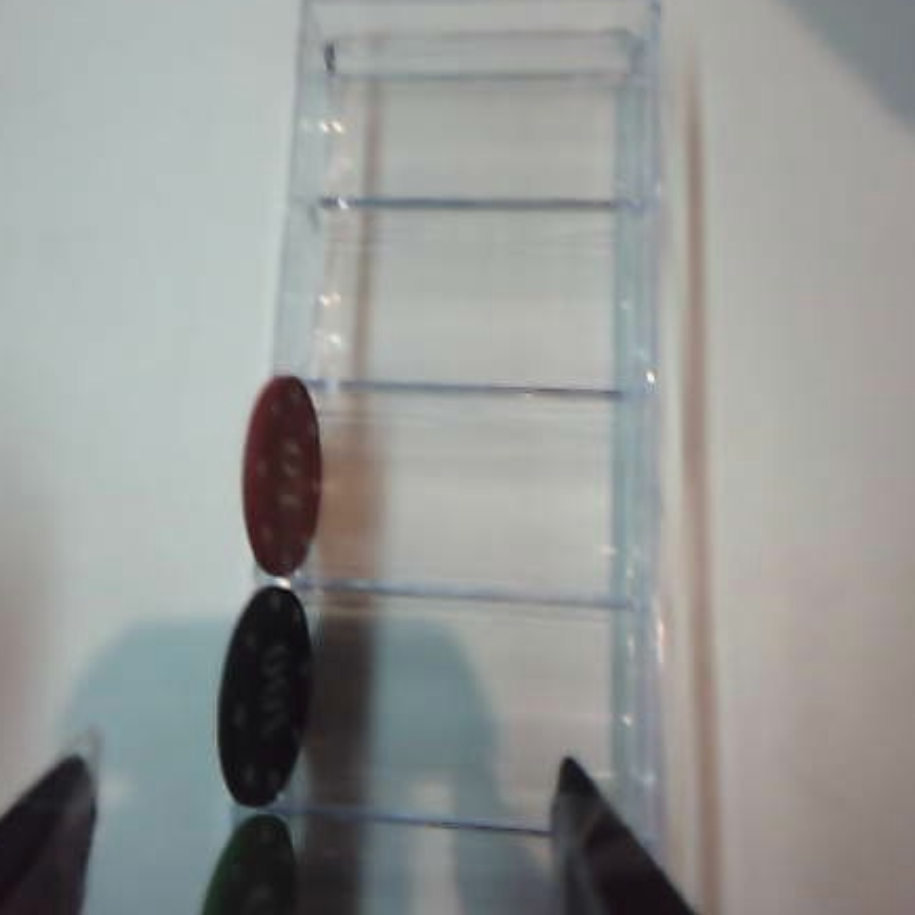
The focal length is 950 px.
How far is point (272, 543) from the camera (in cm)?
17.5
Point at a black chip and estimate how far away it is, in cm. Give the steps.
Location: (266, 693)
Opposite edges: (250, 807), (277, 586)
Size in the image = √((277 - 250)² + (807 - 586)²) = 223 px
Physical size ≈ 3.8 cm
Depth = focal length × physical size / size in the image = 950 × 3.8 / 223 = 16.2 cm
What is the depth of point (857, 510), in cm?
19.3
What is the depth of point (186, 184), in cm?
22.6
